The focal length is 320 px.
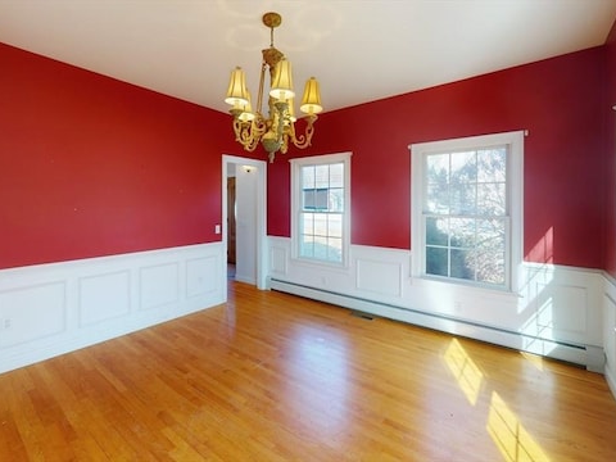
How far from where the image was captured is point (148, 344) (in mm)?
3229

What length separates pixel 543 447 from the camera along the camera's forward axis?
81.2 inches

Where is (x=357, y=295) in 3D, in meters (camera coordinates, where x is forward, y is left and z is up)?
(4.53, -0.65, -0.90)

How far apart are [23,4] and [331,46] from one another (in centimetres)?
232

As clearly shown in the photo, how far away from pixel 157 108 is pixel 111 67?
72 centimetres

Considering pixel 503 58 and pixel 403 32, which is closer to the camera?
pixel 403 32

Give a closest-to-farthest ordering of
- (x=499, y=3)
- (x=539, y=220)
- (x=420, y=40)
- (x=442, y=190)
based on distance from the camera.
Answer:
(x=499, y=3)
(x=420, y=40)
(x=539, y=220)
(x=442, y=190)

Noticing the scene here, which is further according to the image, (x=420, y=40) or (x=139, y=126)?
(x=139, y=126)

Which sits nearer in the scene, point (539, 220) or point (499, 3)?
point (499, 3)

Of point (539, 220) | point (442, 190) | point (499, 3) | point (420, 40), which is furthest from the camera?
point (442, 190)

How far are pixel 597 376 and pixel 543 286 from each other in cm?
80

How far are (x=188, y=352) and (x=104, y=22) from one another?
2.93 metres

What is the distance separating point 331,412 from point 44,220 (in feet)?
9.95

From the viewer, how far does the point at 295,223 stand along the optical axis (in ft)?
16.9

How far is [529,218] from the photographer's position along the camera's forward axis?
337 cm

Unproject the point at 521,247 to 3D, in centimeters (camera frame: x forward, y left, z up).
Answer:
(342, -210, -16)

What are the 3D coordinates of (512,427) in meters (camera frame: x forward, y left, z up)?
(2.22, -1.31, -1.28)

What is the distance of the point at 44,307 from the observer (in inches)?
111

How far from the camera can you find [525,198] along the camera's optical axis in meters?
3.37

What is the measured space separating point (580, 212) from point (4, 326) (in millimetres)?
5206

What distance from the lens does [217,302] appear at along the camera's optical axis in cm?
457

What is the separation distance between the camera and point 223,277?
4.69 metres

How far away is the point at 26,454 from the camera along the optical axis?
67.7 inches
